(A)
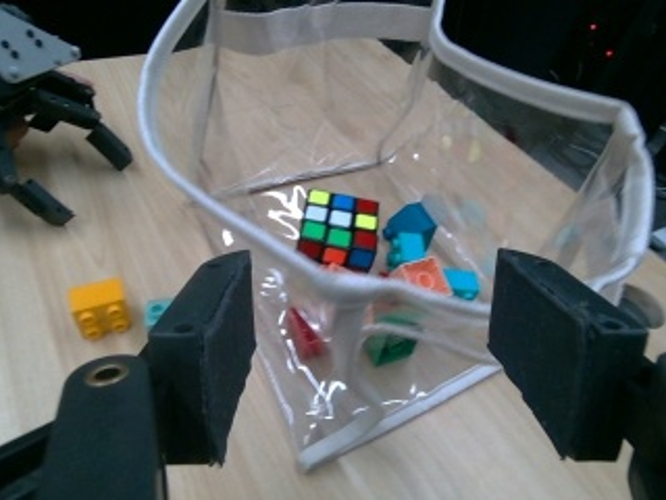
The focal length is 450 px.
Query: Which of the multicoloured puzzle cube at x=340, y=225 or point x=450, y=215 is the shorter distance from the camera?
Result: the multicoloured puzzle cube at x=340, y=225
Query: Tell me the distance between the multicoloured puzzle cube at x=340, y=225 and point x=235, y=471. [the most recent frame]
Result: 17.1 centimetres
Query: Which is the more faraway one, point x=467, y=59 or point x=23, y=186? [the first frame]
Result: point x=23, y=186
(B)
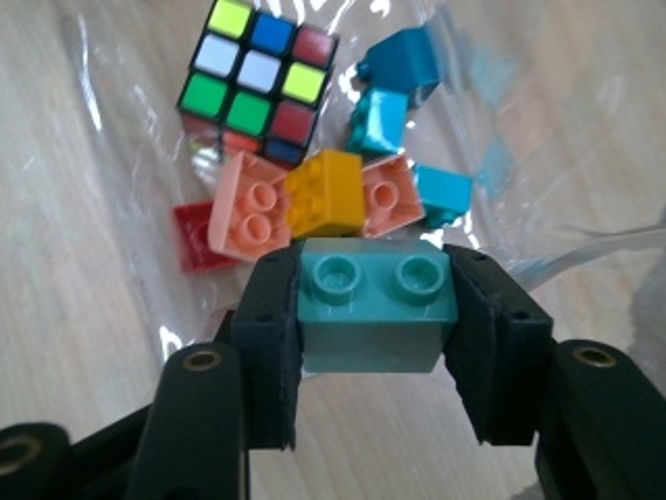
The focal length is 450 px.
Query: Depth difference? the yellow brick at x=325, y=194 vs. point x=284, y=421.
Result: 10.9 centimetres
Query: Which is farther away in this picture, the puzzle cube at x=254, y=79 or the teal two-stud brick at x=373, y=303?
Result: the puzzle cube
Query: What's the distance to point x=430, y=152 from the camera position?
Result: 26.0 centimetres
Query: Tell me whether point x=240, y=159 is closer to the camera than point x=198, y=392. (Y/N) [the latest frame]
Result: N
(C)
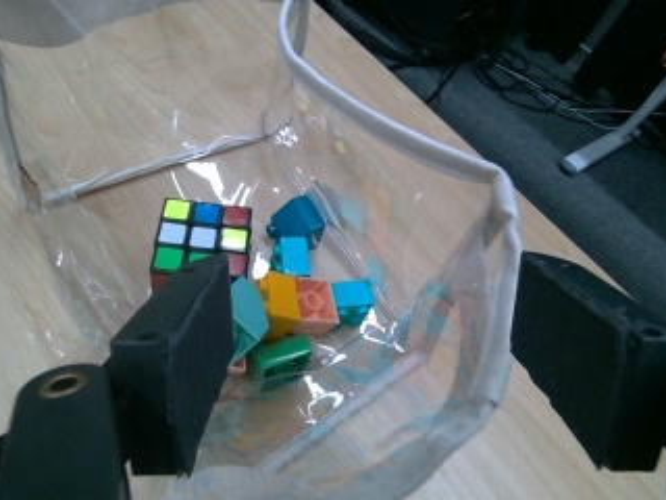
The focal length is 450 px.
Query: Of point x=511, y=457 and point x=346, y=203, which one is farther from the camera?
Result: point x=346, y=203
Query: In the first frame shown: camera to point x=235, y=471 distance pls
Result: 25.8 centimetres
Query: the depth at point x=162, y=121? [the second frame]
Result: 23.5 centimetres
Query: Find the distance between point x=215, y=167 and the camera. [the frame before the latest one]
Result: 23.6 centimetres
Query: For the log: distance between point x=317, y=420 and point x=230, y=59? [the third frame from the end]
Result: 23.4 centimetres
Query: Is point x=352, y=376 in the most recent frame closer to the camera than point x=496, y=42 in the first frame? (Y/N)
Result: Y
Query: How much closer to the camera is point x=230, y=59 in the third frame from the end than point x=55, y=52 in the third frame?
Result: 12.7 centimetres
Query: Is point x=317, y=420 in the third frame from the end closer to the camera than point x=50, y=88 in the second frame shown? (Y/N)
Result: N
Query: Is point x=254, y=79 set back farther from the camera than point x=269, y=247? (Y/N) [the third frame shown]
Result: Y
